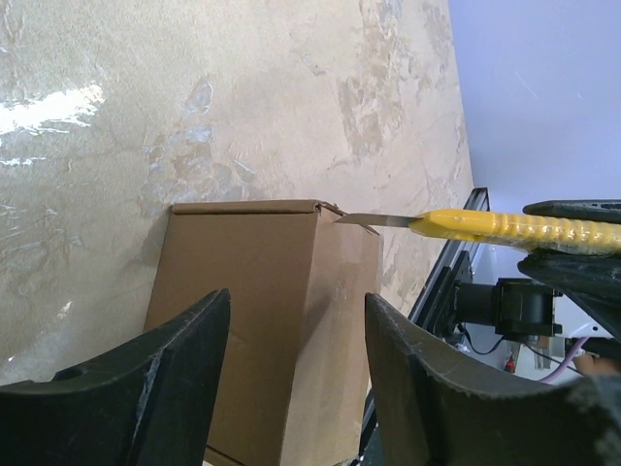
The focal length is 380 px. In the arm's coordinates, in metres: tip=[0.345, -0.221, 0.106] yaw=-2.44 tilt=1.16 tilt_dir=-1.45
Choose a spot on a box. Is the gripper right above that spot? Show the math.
Box: pixel (298, 272)
Going straight down, the gripper lands at: (285, 297)
Gap right in the image: about 0.003 m
Gap up in the image: about 0.009 m
Image right, in the arm's axes = (cos(yaw), sin(yaw)) = (cos(-2.44), sin(-2.44)) = (-0.764, -0.645)
Image up, in the arm's axes = (-sin(yaw), cos(yaw)) = (0.645, -0.764)
Move = gap right * image right + gap up * image up = 0.003 * (-0.764, -0.645) + 0.009 * (0.645, -0.764) = (0.004, -0.009) m
Target = tip + move = (0.345, -0.221) + (0.004, -0.009) = (0.349, -0.230) m
Distance to move = sqrt(0.004^2 + (-0.009)^2) = 0.010 m
Lined up (within 0.02 m)? 0.010 < 0.02, so yes
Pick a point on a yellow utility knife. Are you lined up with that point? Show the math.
Yellow utility knife: pixel (525, 232)
Going straight down, the gripper lands at: (285, 297)
Gap right in the image: about 0.033 m
Gap up in the image: about 0.026 m
Image right, in the arm's axes = (cos(yaw), sin(yaw)) = (cos(-2.44), sin(-2.44)) = (-0.764, -0.645)
Image up, in the arm's axes = (-sin(yaw), cos(yaw)) = (0.645, -0.764)
Move = gap right * image right + gap up * image up = 0.033 * (-0.764, -0.645) + 0.026 * (0.645, -0.764) = (-0.008, -0.041) m
Target = tip + move = (0.345, -0.221) + (-0.008, -0.041) = (0.337, -0.262) m
Distance to move = sqrt((-0.008)^2 + (-0.041)^2) = 0.042 m
Lined up (within 0.02 m)? 0.042 >= 0.02, so no
